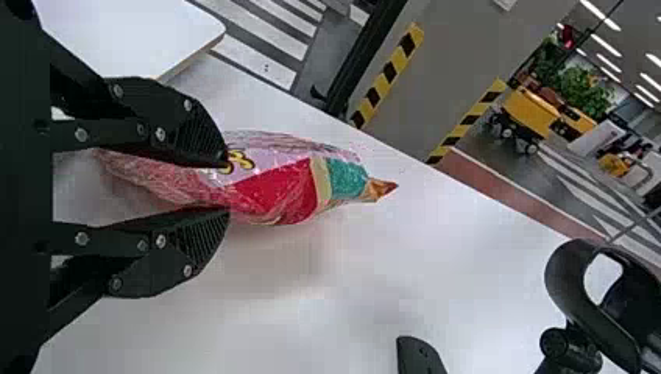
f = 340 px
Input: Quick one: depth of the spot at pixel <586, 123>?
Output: 7.66m
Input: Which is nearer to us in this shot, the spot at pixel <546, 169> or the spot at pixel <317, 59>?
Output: the spot at pixel <317, 59>
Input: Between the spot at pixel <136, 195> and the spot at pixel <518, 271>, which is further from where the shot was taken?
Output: the spot at pixel <518, 271>
